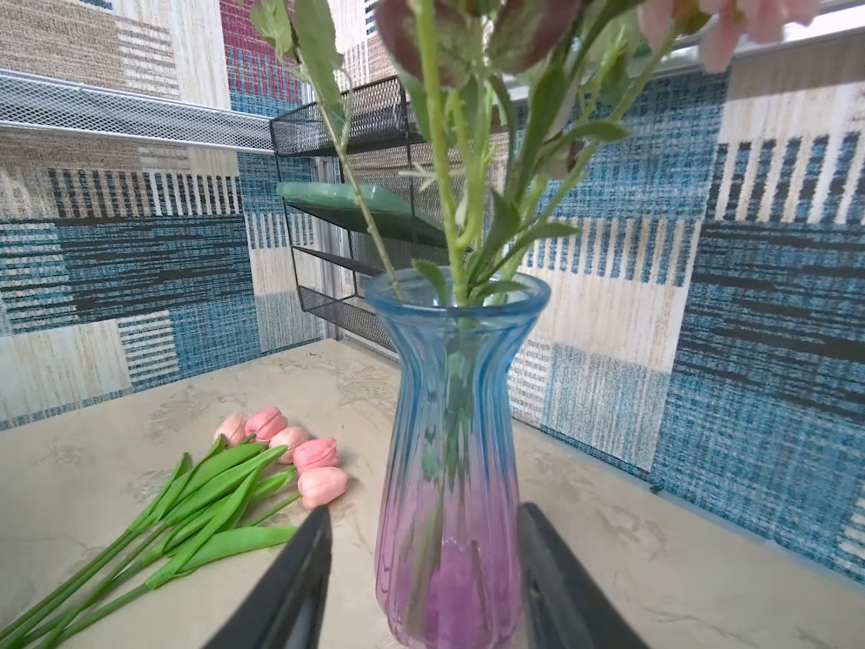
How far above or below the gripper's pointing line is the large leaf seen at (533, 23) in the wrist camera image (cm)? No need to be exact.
up by 11
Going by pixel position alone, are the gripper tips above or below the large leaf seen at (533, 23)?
below
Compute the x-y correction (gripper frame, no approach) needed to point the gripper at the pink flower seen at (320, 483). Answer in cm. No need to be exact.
left by 10 and down by 19
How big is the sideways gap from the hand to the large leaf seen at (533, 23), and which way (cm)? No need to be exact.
right by 3
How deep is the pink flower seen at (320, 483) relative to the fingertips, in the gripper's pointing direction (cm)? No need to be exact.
18
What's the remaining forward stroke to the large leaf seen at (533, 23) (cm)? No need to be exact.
6
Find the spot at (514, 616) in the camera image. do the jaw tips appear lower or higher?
higher
